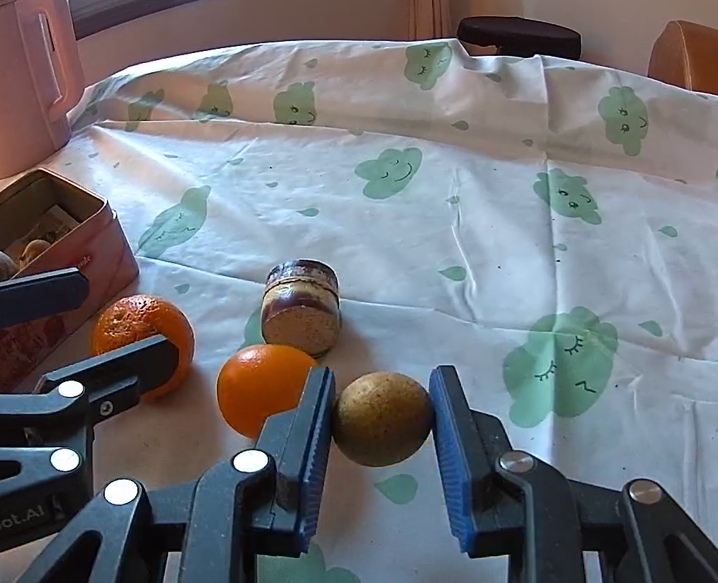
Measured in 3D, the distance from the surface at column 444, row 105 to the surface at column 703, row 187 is 0.228 m.
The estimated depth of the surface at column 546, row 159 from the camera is 0.297 m.
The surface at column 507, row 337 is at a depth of 0.180 m.
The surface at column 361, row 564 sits 0.118 m from the camera.
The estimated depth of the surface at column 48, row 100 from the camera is 0.382 m.
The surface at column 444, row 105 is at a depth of 0.324 m.
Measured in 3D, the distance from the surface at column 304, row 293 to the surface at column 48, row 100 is 0.465 m.
